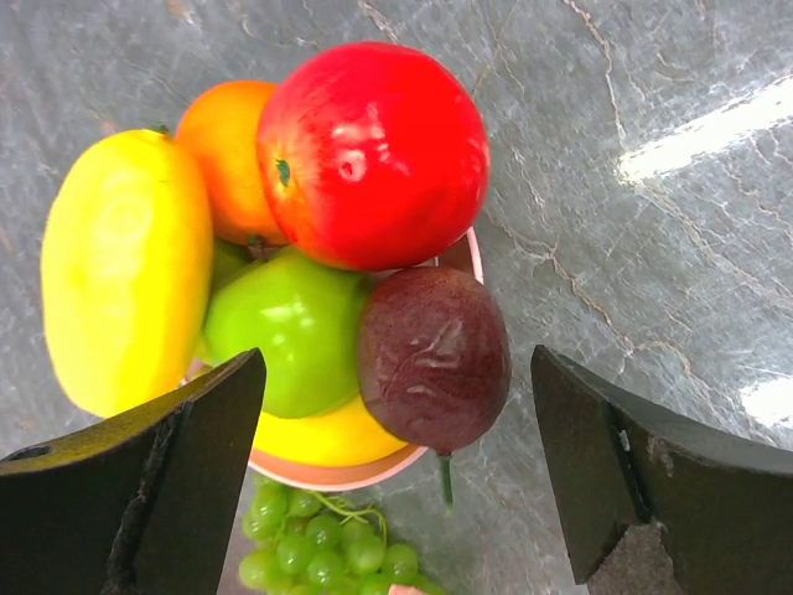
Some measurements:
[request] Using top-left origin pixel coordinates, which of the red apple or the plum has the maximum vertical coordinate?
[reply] the plum
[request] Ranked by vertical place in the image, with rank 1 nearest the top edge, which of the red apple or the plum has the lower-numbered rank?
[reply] the red apple
